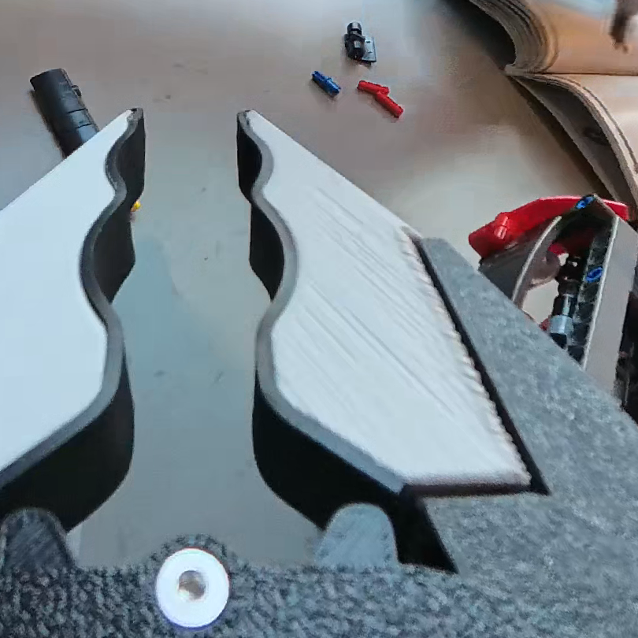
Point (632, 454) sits 0.078 metres from the camera.
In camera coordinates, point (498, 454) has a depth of 0.076 metres.
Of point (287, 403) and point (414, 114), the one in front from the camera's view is point (287, 403).
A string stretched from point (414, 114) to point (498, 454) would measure 0.262 metres.
